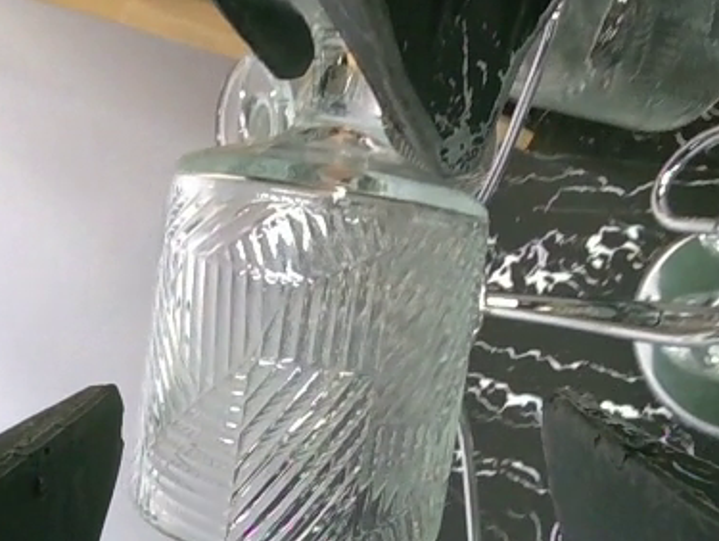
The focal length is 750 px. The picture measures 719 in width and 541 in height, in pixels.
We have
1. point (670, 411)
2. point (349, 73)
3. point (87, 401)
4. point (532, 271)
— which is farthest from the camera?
point (532, 271)

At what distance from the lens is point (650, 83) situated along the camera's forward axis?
258 millimetres

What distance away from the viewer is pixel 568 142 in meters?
0.585

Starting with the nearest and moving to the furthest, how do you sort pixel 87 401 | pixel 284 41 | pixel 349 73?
1. pixel 87 401
2. pixel 349 73
3. pixel 284 41

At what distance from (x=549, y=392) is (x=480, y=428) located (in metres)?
0.073

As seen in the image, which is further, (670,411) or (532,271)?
(532,271)

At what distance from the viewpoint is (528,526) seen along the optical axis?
0.583m

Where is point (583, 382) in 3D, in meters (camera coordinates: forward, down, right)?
(0.560, 0.084, 0.167)

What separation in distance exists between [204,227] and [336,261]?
0.027 m

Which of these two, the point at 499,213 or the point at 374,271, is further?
the point at 499,213

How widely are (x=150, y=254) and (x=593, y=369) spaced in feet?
1.251

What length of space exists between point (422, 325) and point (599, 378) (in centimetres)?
45.3

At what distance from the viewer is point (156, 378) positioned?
0.472ft

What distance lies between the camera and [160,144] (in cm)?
64.3

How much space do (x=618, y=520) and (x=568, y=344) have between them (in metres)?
0.480

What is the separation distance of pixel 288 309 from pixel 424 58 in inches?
1.97

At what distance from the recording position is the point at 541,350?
58.7 cm

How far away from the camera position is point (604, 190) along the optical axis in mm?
560

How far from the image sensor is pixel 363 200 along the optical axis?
12.9 cm

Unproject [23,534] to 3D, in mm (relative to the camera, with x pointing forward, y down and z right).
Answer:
(98, 36, -45)

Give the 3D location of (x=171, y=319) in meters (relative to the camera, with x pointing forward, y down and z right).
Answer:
(0.139, 0.009, -0.035)

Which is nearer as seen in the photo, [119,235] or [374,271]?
[374,271]

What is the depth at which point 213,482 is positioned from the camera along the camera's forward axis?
5.20 inches
